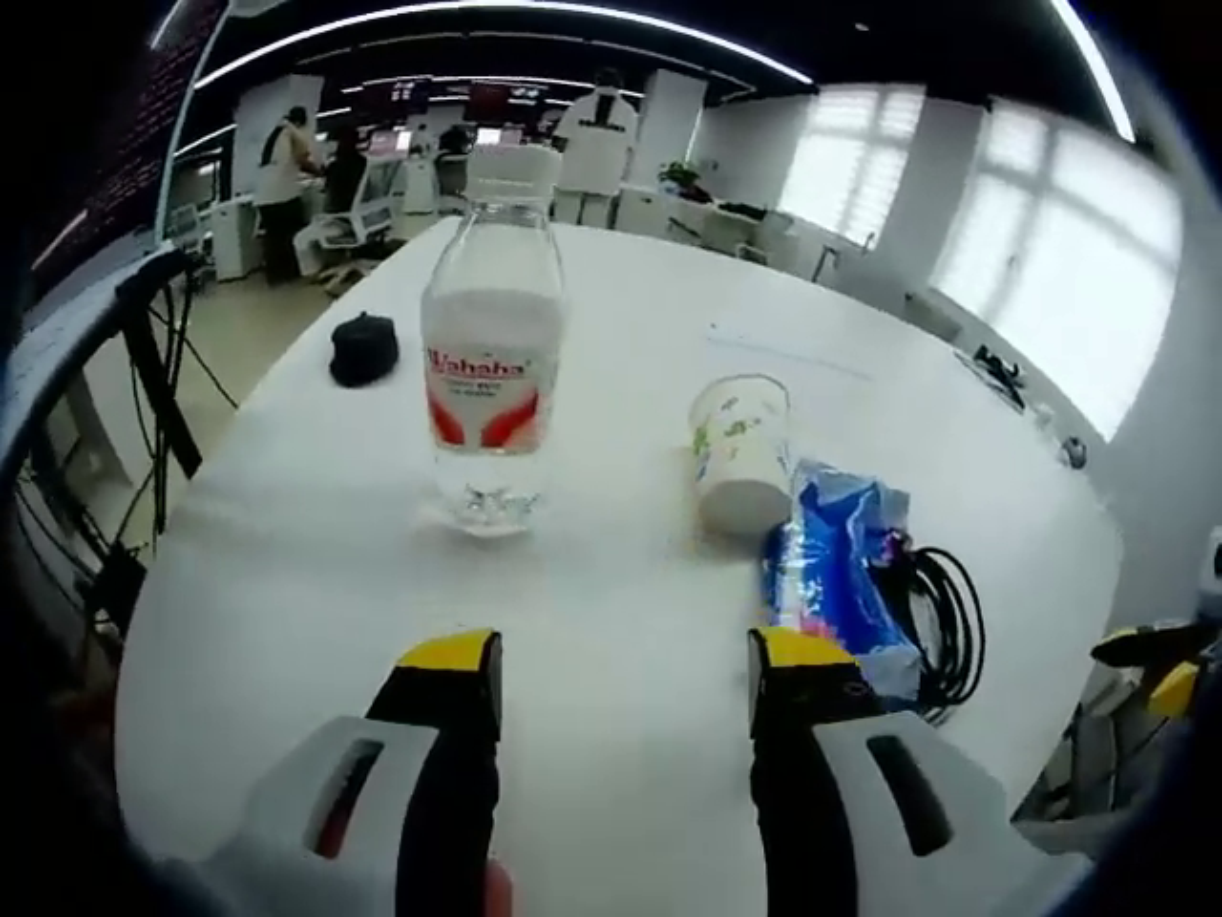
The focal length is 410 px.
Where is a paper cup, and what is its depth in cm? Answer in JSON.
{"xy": [739, 451], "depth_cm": 21.3}
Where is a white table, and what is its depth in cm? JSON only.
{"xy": [631, 631], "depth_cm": 17.9}
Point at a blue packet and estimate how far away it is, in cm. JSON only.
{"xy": [833, 564], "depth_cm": 20.2}
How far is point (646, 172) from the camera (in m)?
4.680
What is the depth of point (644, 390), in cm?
33.9
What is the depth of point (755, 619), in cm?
19.6
